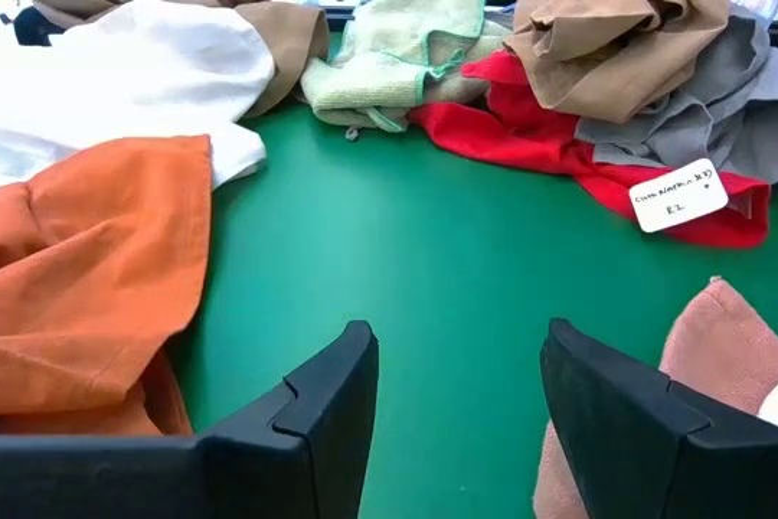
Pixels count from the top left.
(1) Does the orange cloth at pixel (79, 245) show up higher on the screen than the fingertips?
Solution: yes
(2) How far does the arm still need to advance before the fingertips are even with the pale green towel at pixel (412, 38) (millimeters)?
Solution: 413
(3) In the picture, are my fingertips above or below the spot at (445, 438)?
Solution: above
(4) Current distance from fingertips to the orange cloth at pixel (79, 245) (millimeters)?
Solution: 246
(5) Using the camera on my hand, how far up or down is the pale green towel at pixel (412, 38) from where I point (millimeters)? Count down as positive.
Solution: -110
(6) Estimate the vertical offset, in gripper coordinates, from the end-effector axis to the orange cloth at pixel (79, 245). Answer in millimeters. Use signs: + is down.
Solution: 22
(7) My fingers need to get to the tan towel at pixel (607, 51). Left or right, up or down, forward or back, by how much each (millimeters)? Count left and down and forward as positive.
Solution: -126, -86, 266
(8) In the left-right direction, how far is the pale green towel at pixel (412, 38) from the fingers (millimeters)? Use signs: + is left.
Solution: 14
